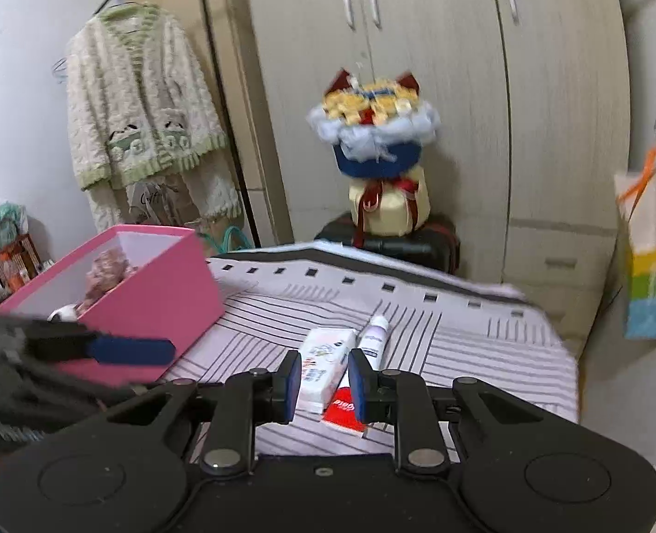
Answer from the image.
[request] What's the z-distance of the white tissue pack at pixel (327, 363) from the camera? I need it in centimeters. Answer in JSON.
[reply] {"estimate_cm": 28.2}
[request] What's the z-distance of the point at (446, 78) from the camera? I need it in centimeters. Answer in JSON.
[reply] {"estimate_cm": 75.8}
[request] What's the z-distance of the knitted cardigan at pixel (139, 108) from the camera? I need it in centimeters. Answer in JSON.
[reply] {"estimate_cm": 93.8}
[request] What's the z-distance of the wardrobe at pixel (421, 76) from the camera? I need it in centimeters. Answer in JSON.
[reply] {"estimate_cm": 78.0}
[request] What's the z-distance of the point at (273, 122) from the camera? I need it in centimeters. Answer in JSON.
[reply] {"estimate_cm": 103.3}
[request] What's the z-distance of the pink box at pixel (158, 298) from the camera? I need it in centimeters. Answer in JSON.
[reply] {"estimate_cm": 31.4}
